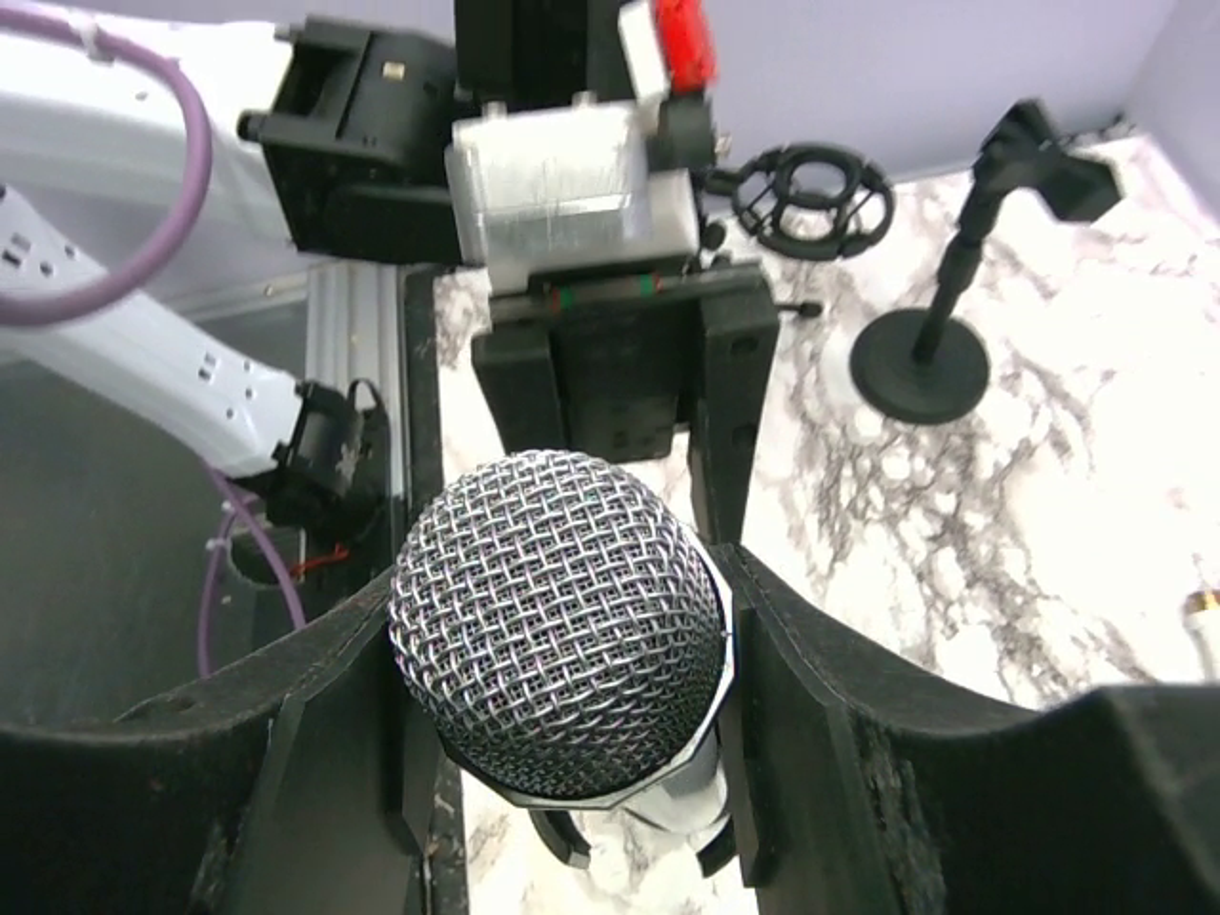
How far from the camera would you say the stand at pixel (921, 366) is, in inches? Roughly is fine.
roughly 24 inches
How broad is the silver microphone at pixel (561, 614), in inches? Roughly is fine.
roughly 2 inches
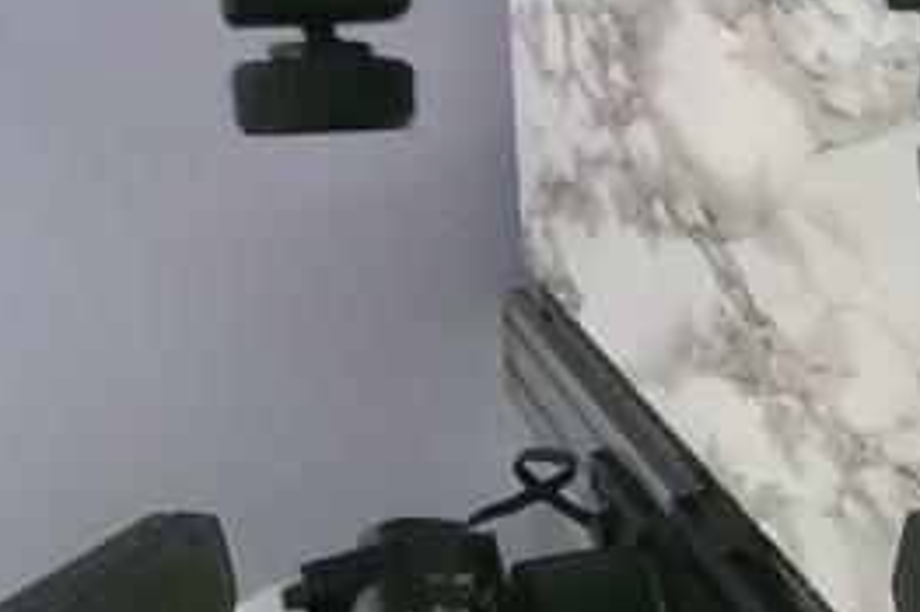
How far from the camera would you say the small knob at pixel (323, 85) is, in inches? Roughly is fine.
roughly 6 inches
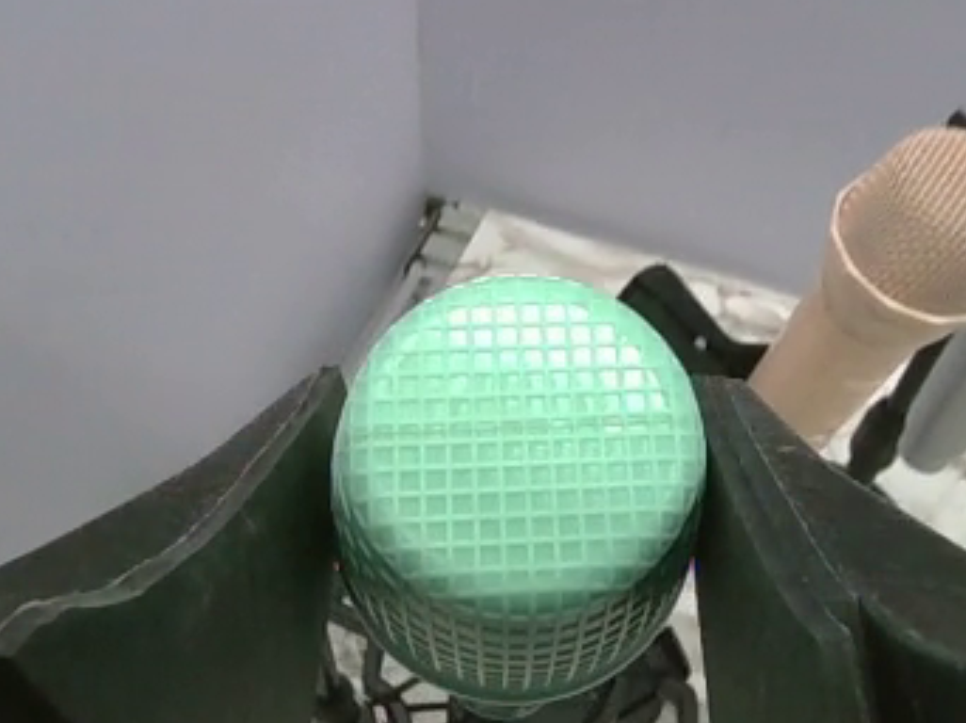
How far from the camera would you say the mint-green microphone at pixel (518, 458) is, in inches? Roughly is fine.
roughly 4 inches
